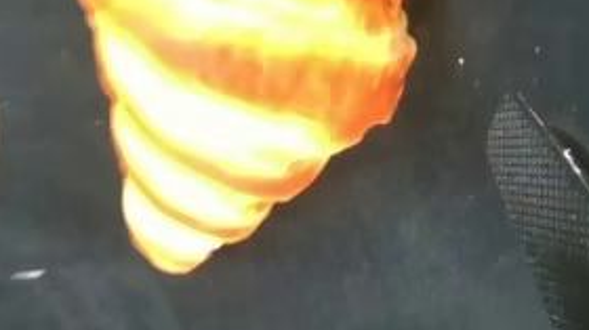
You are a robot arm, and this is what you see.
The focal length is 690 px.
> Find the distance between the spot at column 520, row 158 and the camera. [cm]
12.1 centimetres
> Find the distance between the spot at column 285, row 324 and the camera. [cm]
25.7 centimetres
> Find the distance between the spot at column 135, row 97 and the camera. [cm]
16.4 centimetres
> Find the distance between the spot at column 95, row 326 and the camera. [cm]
26.9 centimetres
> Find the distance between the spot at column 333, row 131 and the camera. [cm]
16.8 centimetres
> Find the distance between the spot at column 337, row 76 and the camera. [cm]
16.0 centimetres
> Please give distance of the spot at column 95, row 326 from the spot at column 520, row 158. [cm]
20.0 centimetres
